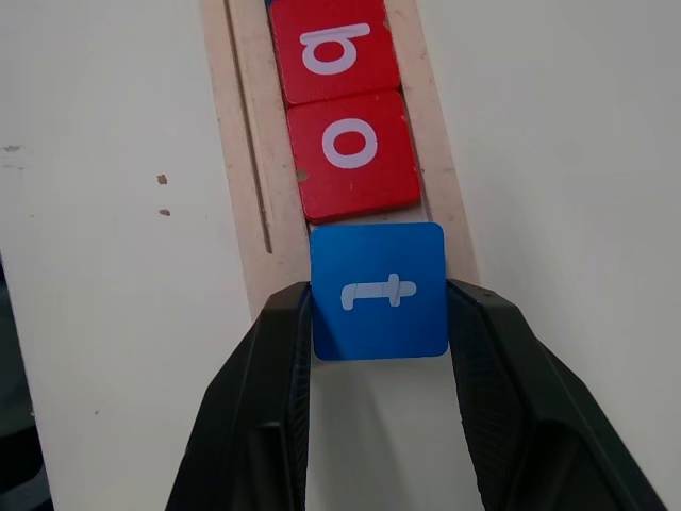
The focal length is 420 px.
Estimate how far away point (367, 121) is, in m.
0.120
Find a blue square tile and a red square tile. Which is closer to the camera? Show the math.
Blue square tile: pixel (379, 284), depth ≈ 9.7 cm
Red square tile: pixel (353, 153), depth ≈ 11.9 cm
Depths: 9.7 < 11.9
Closer to the camera: blue square tile
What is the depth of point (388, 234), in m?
0.098
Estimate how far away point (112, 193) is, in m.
0.132
